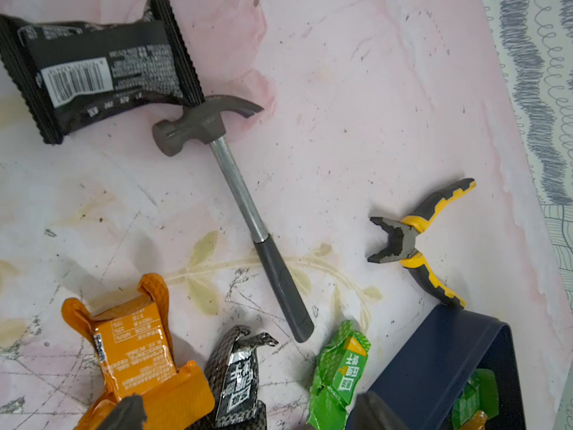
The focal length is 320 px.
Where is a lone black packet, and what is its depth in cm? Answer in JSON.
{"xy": [98, 71], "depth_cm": 13.6}
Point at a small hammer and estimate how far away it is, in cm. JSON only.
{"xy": [244, 203], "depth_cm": 19.5}
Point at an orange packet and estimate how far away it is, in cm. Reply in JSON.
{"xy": [141, 354], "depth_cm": 16.1}
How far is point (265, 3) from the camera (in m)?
0.207
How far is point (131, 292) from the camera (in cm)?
17.3
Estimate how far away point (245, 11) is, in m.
0.200
